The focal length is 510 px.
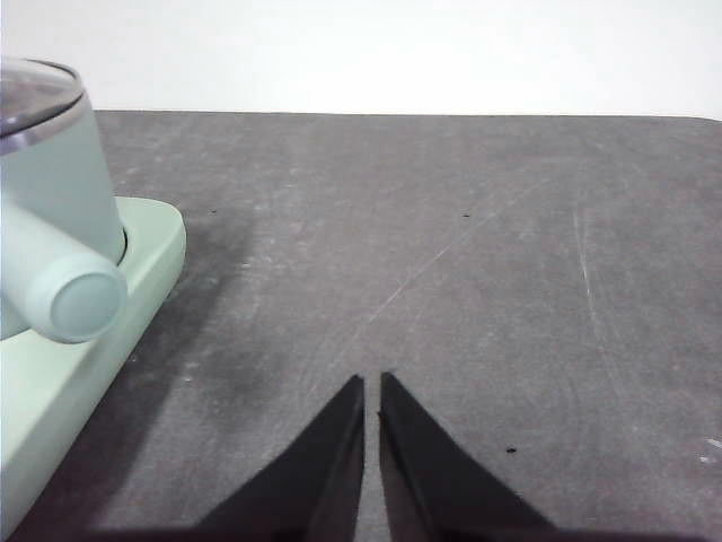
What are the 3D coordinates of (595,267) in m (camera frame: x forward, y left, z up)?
(0.383, -0.169, 0.002)

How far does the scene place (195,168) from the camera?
1.753ft

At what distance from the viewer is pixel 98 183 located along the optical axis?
26.3cm

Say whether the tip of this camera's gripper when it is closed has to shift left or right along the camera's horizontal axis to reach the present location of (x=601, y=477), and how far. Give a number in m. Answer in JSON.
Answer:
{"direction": "right", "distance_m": 0.107}

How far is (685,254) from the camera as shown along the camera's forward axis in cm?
39.9

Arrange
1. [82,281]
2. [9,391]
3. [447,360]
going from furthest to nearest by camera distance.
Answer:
[447,360] → [9,391] → [82,281]

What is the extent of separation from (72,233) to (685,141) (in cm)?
64.5

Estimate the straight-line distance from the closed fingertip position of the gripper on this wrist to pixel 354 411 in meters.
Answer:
0.02

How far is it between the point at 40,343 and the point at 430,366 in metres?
0.20

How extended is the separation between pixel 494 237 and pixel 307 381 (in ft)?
0.69

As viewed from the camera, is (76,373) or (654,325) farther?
(654,325)

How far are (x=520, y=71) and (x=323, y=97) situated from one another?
10.14 inches

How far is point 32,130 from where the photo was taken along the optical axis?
0.707 feet

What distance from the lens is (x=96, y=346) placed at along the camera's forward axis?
0.763 ft

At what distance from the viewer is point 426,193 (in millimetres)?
488

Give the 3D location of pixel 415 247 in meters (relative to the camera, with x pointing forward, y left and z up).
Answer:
(0.406, -0.036, 0.017)

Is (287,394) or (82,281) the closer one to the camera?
(82,281)

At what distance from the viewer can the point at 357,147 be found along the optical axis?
1.930 ft

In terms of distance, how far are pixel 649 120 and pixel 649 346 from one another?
47.6 centimetres

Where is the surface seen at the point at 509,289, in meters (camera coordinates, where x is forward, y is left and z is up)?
(0.359, -0.098, -0.014)

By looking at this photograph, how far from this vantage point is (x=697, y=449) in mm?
250

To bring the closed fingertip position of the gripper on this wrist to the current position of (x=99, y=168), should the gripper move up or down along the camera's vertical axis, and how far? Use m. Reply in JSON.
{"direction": "up", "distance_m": 0.082}

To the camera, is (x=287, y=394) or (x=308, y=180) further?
(x=308, y=180)

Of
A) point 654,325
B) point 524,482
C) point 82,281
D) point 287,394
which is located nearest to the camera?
point 82,281

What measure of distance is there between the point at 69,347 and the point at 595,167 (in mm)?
508

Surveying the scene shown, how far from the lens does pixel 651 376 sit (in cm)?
29.1

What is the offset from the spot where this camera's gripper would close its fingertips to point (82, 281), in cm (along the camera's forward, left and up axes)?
(4.1, 9.3, 2.6)
